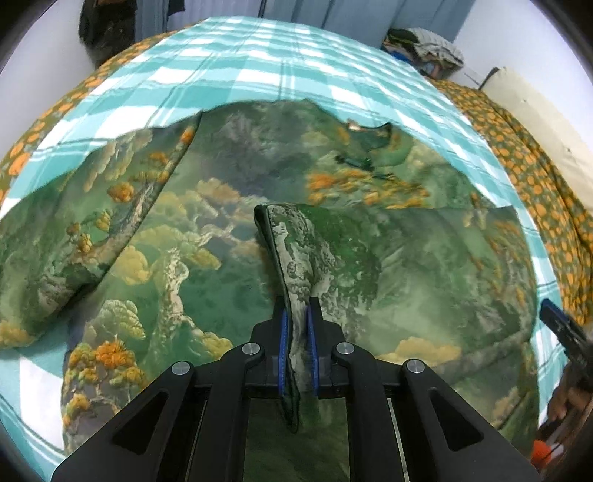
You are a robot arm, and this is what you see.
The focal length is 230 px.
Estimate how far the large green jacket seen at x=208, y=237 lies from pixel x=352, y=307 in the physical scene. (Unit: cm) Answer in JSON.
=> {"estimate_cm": 10.3}
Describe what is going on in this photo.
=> A green patterned garment with long sleeves is spread out on a checked cloth, with part of it folded over. Two black grippers reach in from the bottom and right edges, and the one at the bottom is at the garment's folded edge. Other fabric and some dark items can be seen around the edges of the scene.
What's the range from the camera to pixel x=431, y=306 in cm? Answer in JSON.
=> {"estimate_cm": 13.9}
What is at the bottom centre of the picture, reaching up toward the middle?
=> A black two-fingered gripper
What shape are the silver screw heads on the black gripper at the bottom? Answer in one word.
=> Round
